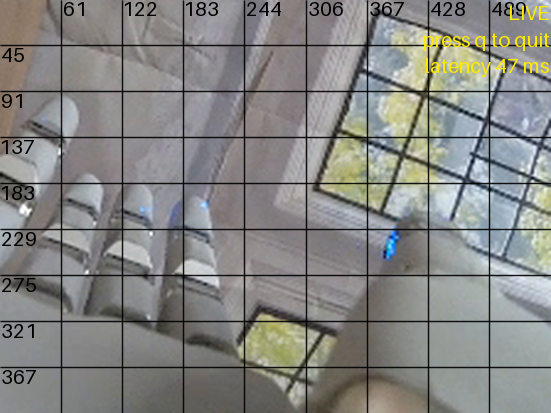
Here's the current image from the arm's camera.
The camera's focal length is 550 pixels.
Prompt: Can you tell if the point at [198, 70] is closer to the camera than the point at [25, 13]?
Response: no

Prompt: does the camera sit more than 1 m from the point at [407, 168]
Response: no

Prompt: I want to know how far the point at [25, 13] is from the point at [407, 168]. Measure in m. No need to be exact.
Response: ~0.37 m

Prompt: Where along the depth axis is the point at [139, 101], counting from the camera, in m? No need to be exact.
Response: ~0.49 m

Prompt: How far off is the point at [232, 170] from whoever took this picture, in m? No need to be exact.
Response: ~0.52 m

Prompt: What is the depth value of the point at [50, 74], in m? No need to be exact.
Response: ~0.47 m

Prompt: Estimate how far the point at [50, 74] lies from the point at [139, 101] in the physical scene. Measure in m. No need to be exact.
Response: ~0.09 m

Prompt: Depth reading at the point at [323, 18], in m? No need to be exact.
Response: ~0.52 m

